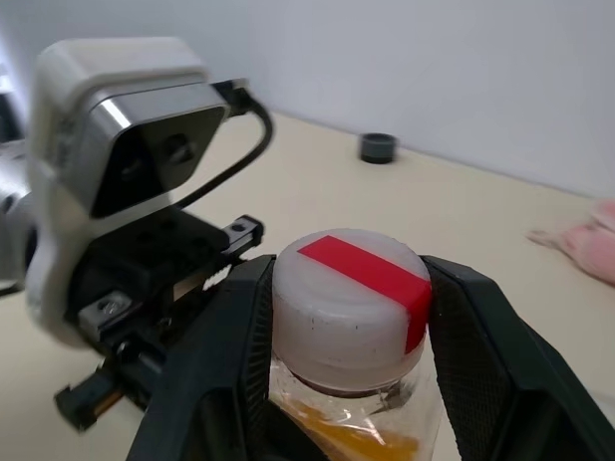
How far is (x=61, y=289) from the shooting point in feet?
0.465

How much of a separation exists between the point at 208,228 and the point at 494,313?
119mm

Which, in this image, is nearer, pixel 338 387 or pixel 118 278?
pixel 338 387

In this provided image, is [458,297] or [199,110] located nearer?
[458,297]

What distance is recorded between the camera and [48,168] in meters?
0.118

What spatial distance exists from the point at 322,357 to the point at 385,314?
17 mm

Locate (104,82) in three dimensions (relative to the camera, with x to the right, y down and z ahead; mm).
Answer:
(-54, -39, 102)

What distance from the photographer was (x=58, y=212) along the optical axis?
12.7cm

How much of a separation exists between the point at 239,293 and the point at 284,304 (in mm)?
13

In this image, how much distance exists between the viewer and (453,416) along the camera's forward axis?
0.076 m

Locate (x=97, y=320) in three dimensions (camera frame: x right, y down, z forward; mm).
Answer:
(-68, 29, 125)

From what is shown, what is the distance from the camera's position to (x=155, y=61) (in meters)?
0.115

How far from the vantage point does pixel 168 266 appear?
5.54 inches

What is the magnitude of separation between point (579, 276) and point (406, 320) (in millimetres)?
390

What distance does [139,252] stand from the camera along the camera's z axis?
5.55 inches

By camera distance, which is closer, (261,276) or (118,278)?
(261,276)

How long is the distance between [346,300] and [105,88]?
0.273 feet

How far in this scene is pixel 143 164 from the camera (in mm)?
119

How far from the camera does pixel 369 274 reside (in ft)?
0.301

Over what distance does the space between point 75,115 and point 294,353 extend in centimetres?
8.4

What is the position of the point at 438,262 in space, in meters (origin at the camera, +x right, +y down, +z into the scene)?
(0.030, 0.007, 0.091)
